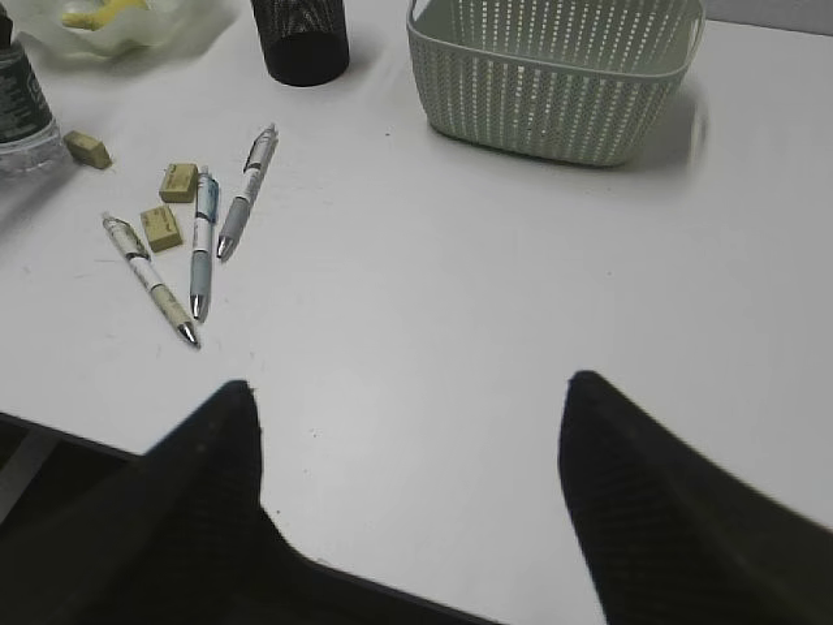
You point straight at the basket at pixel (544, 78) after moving 9.6 cm right and 2.2 cm up.
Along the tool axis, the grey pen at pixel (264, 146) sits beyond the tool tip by 41.6 cm.
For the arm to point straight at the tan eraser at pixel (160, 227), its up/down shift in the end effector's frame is 7.5 cm down.
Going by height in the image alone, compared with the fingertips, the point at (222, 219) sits higher.
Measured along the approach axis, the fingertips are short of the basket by 35.4 cm.
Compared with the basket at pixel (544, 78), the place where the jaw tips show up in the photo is lower.
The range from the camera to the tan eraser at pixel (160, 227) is 45.2 cm.
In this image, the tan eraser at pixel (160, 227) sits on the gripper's left.
